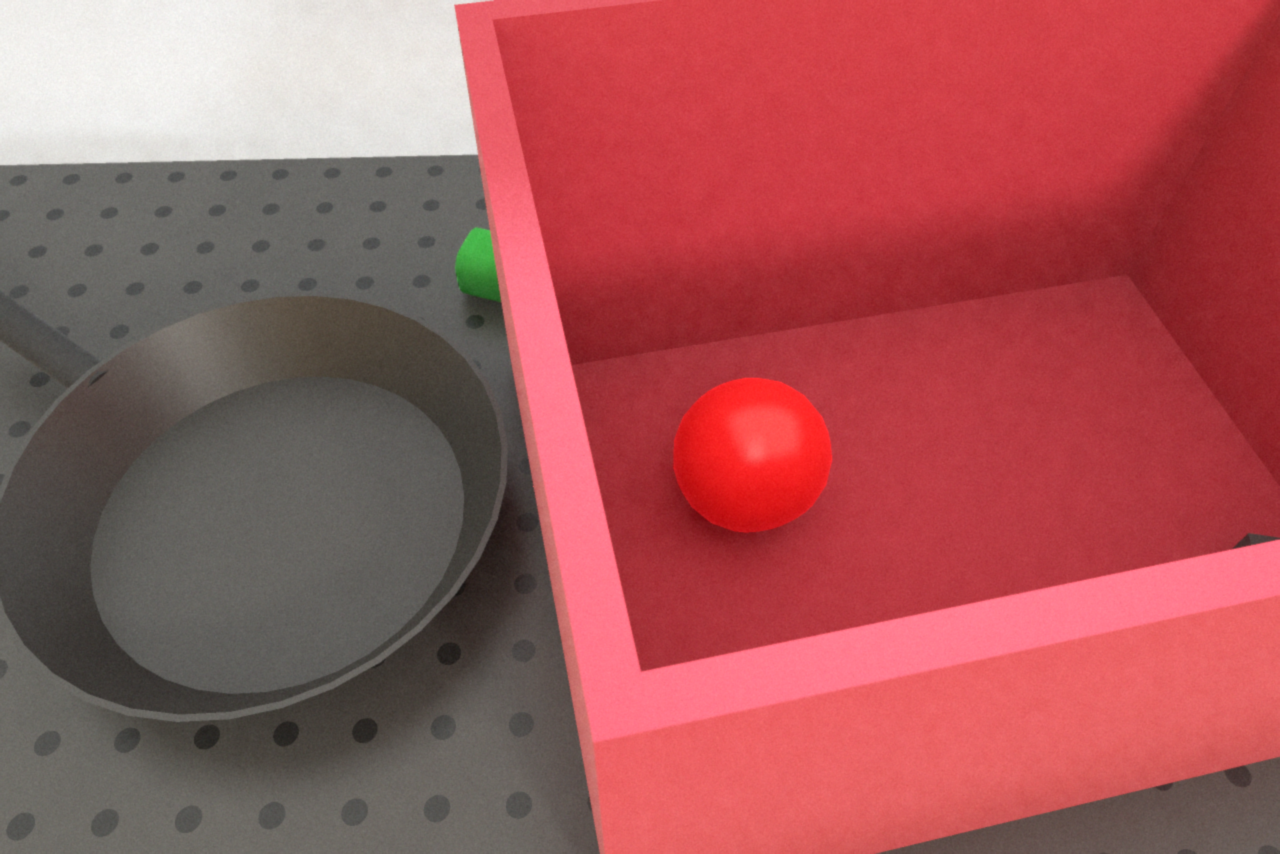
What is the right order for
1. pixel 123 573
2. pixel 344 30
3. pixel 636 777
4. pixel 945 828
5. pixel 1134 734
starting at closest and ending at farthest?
1. pixel 636 777
2. pixel 1134 734
3. pixel 945 828
4. pixel 123 573
5. pixel 344 30

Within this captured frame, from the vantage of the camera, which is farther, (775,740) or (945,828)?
(945,828)

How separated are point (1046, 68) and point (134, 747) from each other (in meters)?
0.523

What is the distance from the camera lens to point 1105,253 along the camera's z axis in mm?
578

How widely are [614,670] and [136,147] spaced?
0.792 m

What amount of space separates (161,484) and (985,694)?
42.8cm

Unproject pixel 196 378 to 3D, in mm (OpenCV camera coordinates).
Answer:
(-244, -27, 528)

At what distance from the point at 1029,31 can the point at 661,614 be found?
0.319 meters

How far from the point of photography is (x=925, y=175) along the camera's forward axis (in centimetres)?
49.4

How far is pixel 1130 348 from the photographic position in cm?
56.4

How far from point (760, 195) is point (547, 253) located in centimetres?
11.1

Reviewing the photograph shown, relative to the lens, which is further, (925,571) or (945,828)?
(925,571)

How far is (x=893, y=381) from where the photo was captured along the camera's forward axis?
54.8 cm

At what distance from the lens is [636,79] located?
0.411 metres

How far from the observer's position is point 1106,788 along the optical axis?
0.397 metres

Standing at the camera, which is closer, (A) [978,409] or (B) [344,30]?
(A) [978,409]

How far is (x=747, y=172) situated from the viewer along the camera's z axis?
46.7 cm

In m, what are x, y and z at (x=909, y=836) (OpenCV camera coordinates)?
(0.109, 0.166, 0.388)

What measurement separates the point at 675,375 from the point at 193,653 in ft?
0.935

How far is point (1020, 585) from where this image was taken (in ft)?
1.552

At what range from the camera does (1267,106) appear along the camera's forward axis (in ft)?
1.557

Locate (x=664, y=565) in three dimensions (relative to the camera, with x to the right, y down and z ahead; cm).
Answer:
(1.2, 6.9, 47.8)

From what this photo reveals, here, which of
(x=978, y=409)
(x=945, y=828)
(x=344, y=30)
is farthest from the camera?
(x=344, y=30)
